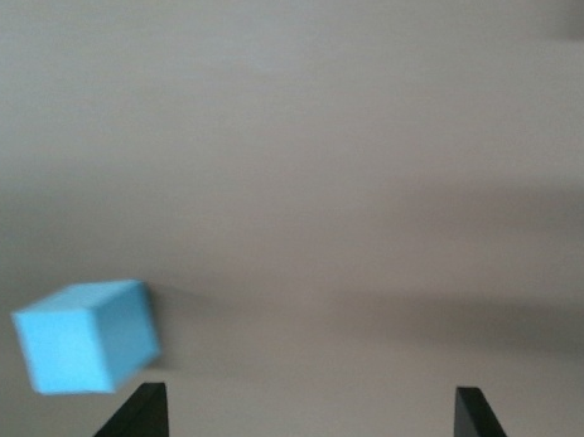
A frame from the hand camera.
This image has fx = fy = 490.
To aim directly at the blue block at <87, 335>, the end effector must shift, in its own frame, down.
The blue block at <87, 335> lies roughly 9.0 inches from the fingertips.
